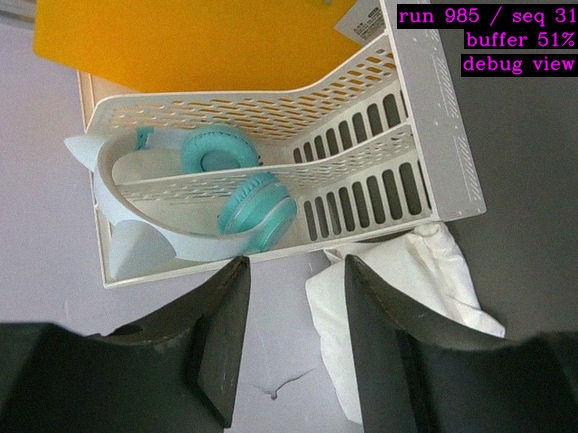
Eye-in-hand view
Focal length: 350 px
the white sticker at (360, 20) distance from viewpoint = 32 cm
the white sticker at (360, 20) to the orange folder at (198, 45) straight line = 16 cm
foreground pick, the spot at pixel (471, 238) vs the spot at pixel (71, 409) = the spot at pixel (71, 409)
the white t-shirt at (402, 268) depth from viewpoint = 35 cm
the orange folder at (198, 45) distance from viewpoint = 34 cm
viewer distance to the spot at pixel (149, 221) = 28 cm
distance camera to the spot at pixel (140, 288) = 37 cm
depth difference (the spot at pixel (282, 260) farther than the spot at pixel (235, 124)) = 7 cm
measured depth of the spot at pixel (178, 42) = 34 cm
